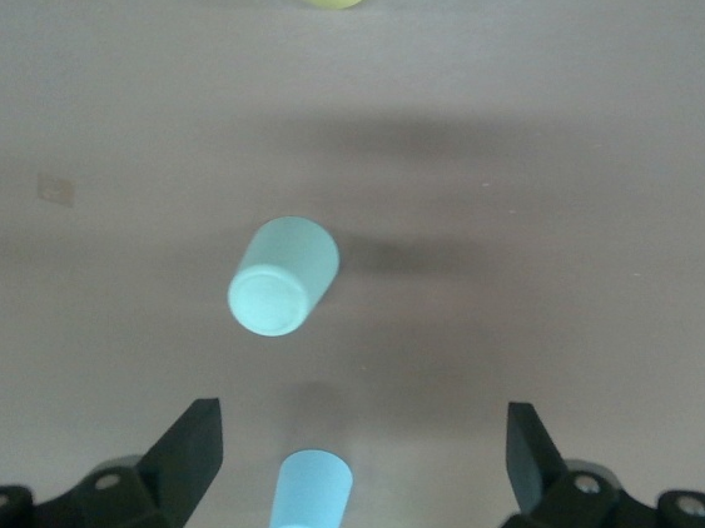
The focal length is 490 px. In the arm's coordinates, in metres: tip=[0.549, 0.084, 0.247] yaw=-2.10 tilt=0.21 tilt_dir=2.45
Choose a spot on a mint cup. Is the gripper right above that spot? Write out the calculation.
Mint cup: at (283, 277)
Where the gripper would land: (394, 214)
Offset right in the image ≈ -0.072 m
Offset up in the image ≈ -0.019 m
Image right, in the arm's axes = (cos(yaw), sin(yaw)) = (cos(-2.10), sin(-2.10)) = (-0.505, -0.863)
Image up, in the arm's axes = (-sin(yaw), cos(yaw)) = (0.863, -0.505)
Move = offset right · image right + offset up · image up = -0.072 · (-0.505, -0.863) + (-0.019) · (0.863, -0.505) = (0.020, 0.072) m
Target = tip + move = (0.549, 0.084) + (0.020, 0.072) = (0.569, 0.156) m
Length of the move = √(0.020² + 0.072²) = 0.075 m
Lined up (within 0.02 m)? 0.075 ≥ 0.02, so no
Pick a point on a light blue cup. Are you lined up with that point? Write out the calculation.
Light blue cup: at (312, 499)
Where the gripper would land: (394, 214)
Offset right in the image ≈ -0.079 m
Offset up in the image ≈ -0.259 m
Image right, in the arm's axes = (cos(yaw), sin(yaw)) = (cos(-2.10), sin(-2.10)) = (-0.505, -0.863)
Image up, in the arm's axes = (-sin(yaw), cos(yaw)) = (0.863, -0.505)
Move = offset right · image right + offset up · image up = -0.079 · (-0.505, -0.863) + (-0.259) · (0.863, -0.505) = (-0.184, 0.199) m
Target = tip + move = (0.549, 0.084) + (-0.184, 0.199) = (0.365, 0.283) m
Length of the move = √((-0.184)² + 0.199²) = 0.271 m
Lined up (within 0.02 m)? 0.271 ≥ 0.02, so no
